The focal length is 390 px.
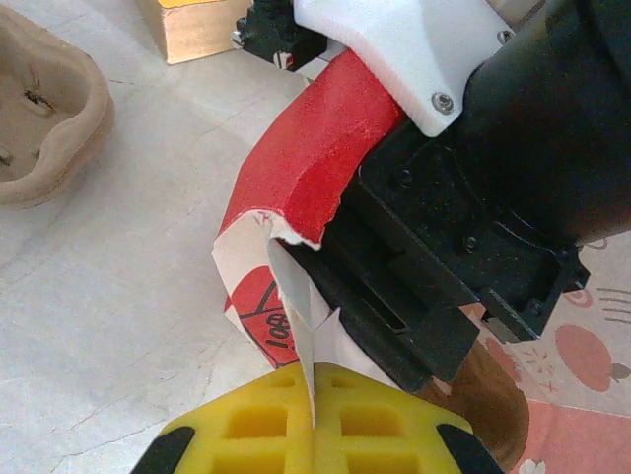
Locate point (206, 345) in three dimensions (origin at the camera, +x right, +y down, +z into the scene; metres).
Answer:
(-0.072, 0.075, 0.271)

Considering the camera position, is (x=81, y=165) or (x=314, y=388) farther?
(x=81, y=165)

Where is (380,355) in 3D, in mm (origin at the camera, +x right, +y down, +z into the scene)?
(21, 35, 115)

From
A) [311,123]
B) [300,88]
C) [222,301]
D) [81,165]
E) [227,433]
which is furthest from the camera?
[300,88]

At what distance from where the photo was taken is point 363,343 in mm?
115

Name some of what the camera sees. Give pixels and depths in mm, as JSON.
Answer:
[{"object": "brown pulp tray", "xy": [45, 109], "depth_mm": 253}]

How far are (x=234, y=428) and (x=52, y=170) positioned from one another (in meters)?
0.21

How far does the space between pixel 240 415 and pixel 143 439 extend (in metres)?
0.22

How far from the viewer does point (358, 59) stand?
102 mm

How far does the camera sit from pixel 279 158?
9.0cm

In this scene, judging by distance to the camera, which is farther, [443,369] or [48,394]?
[48,394]

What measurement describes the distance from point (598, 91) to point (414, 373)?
84 mm

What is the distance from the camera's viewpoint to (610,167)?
2.92 inches

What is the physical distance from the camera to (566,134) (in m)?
0.08

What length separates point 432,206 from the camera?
94mm

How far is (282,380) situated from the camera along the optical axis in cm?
8.1

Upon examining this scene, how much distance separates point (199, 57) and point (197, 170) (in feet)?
0.32

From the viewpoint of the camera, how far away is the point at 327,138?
86 mm
